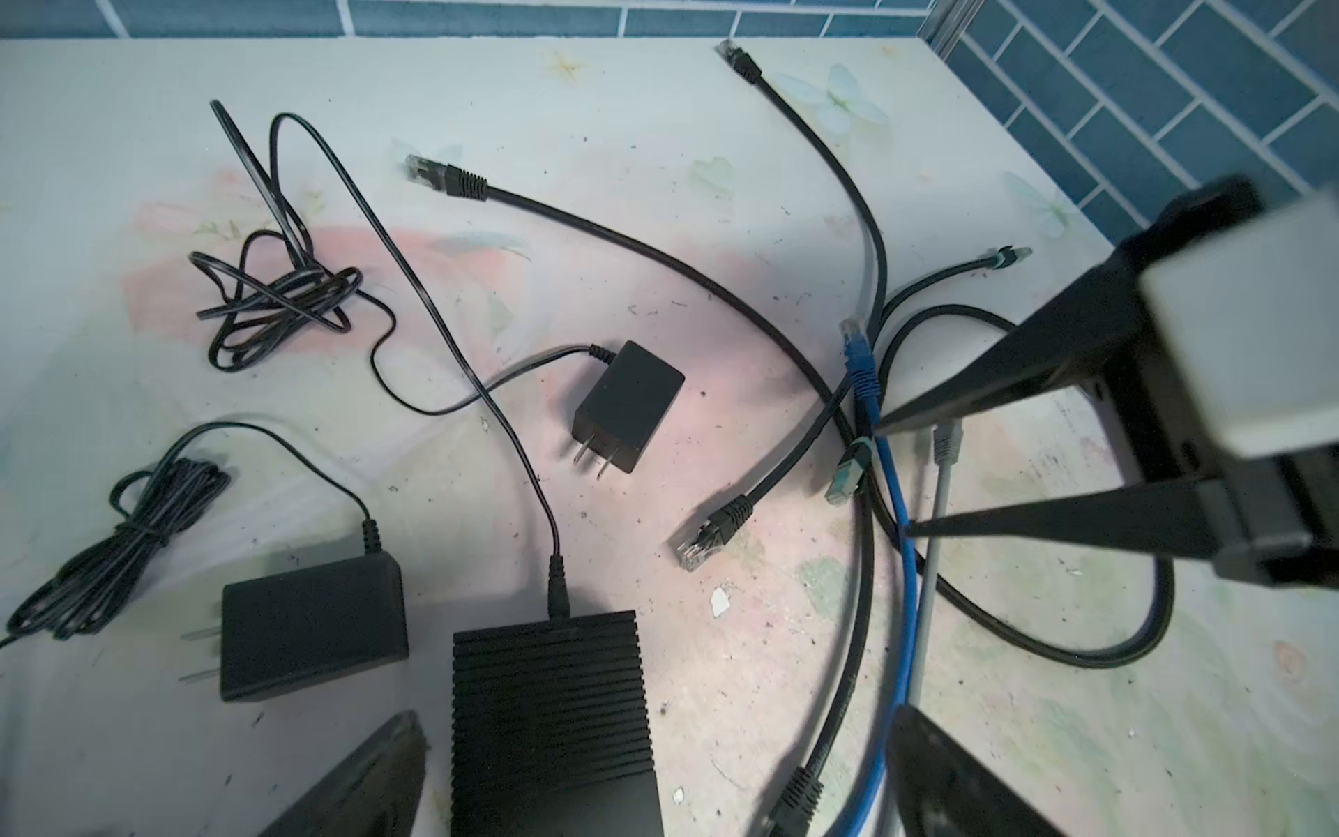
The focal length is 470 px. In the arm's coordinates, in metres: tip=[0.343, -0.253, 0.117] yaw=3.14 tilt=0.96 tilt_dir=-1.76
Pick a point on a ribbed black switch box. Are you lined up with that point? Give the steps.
Ribbed black switch box: at (552, 709)
Going straight down, the gripper lands at: (587, 724)
Error right in the picture ≈ -0.012 m
Error up in the picture ≈ 0.004 m
Picture right, in the arm's axes = (cos(yaw), sin(yaw)) = (cos(3.14), sin(3.14)) = (-1.000, 0.002)
Picture up, in the arm's axes = (-sin(yaw), cos(yaw)) = (-0.002, -1.000)
Move = error right × picture right + error up × picture up = -0.012 × (-1.000, 0.002) + 0.004 × (-0.002, -1.000) = (0.012, -0.004) m
New position = tip + move = (0.343, -0.253) + (0.012, -0.004) = (0.355, -0.257) m
Length of the move = √(0.012² + (-0.004)²) = 0.013 m
Lined up (within 0.02 m)? 0.013 < 0.02, so yes
